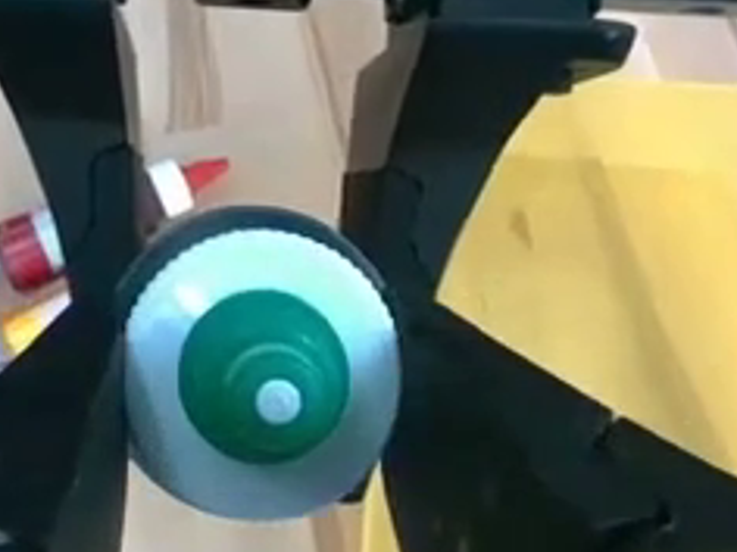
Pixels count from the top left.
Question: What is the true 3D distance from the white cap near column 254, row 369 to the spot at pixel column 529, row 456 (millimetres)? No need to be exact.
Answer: Roughly 25 mm

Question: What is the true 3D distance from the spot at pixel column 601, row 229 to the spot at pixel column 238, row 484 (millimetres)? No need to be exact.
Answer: Roughly 439 mm

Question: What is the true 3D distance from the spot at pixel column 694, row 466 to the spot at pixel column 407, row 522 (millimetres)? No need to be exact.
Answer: Roughly 36 mm

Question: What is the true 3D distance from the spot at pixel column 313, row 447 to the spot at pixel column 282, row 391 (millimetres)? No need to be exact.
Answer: Roughly 7 mm

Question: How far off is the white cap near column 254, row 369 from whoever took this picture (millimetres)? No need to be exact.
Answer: Roughly 90 mm

